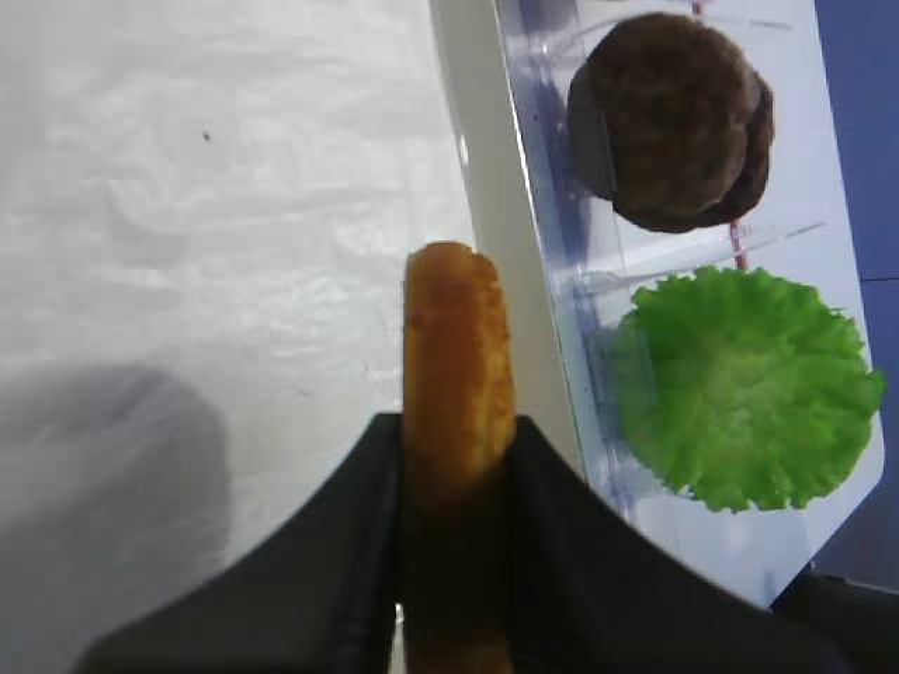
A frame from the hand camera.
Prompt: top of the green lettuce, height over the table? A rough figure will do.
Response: Approx. 11cm

